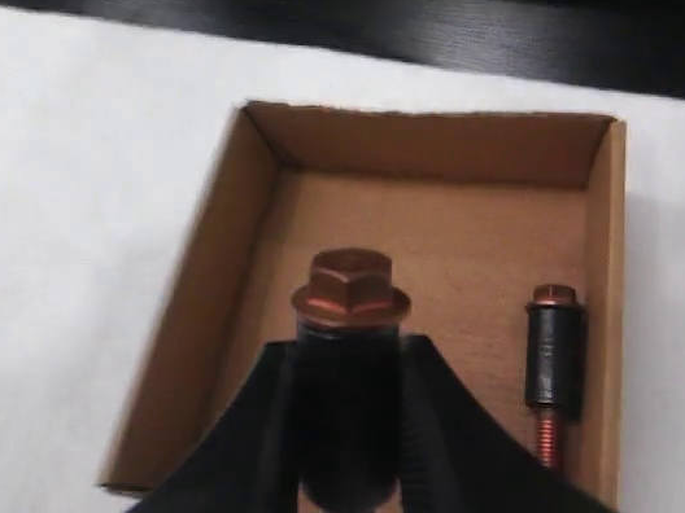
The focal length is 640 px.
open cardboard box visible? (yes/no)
yes

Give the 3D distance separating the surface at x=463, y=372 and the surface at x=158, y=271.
They're about 7.1 inches apart.

